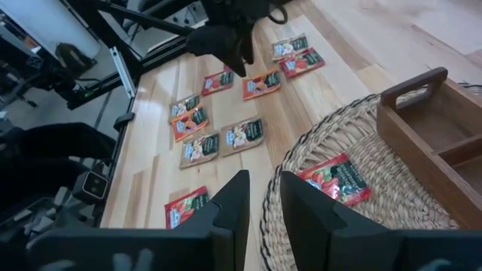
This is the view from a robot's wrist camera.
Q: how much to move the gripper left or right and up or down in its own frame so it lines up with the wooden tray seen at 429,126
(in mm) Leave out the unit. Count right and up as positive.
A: (211, -34)
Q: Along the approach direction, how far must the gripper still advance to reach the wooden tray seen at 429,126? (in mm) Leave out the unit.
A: 177
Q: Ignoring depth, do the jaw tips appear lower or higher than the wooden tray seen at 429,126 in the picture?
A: lower
